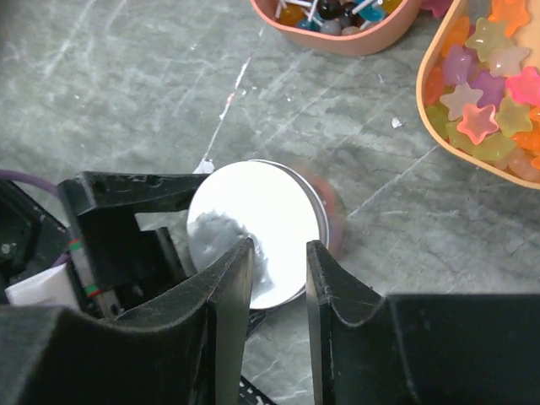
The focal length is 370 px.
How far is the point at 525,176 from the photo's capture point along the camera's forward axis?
0.183 m

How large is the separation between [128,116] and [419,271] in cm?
26.3

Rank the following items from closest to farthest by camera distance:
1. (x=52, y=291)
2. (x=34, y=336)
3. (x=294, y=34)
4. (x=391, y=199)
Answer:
1. (x=34, y=336)
2. (x=52, y=291)
3. (x=294, y=34)
4. (x=391, y=199)

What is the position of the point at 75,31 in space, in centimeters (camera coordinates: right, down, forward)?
(-17.5, -15.4, 33.9)

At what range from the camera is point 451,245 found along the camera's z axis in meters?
0.218

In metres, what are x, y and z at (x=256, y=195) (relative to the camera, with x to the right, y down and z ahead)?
(-0.007, -0.004, 0.198)

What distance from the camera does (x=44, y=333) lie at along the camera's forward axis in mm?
34

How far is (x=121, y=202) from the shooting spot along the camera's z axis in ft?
0.653

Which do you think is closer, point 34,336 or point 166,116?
point 34,336

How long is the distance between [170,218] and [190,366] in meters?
0.253

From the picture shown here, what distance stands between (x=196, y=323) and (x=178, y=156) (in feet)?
0.804

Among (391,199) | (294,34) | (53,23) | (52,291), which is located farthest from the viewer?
(53,23)

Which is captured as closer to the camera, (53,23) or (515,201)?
(515,201)

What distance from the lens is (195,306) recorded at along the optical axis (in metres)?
0.081

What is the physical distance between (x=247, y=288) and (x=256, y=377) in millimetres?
171

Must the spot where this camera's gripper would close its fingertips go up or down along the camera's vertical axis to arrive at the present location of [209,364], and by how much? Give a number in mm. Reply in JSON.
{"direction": "down", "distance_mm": 17}

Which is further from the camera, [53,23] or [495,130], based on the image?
[53,23]

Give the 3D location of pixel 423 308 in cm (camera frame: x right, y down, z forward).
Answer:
(1.4, 1.0, 3.3)

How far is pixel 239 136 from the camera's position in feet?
0.903

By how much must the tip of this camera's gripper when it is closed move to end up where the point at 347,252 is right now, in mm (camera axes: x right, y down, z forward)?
(49, 16, 97)

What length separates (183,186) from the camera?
8.98 inches

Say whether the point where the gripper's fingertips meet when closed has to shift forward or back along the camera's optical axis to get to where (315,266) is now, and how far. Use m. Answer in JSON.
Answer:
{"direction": "back", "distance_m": 0.040}

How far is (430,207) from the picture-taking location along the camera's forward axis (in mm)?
221

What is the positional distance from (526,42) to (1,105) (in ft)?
1.524

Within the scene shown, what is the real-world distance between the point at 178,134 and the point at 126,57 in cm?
8.5

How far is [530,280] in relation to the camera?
201mm

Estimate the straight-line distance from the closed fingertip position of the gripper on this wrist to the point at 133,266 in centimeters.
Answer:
10.2
